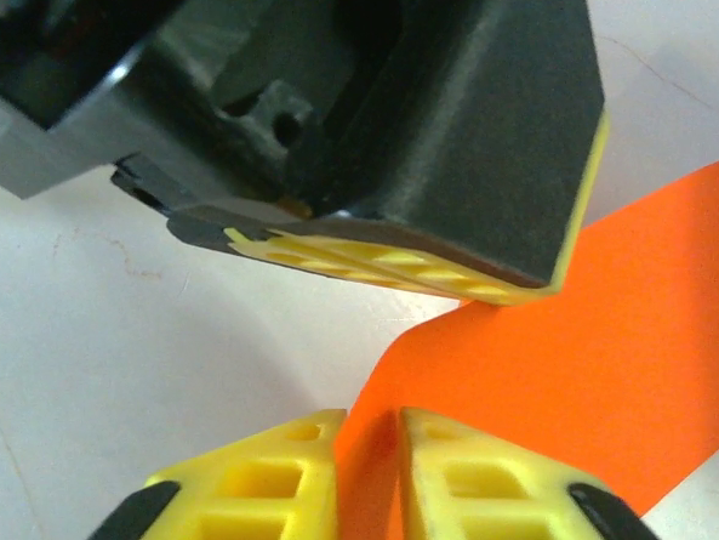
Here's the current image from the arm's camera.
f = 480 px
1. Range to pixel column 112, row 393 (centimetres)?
14.2 cm.
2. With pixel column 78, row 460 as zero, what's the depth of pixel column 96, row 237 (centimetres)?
3.1 cm.
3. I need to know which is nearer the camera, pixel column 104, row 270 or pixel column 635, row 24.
Pixel column 104, row 270.
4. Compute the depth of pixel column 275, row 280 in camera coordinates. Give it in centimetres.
17.0 cm.
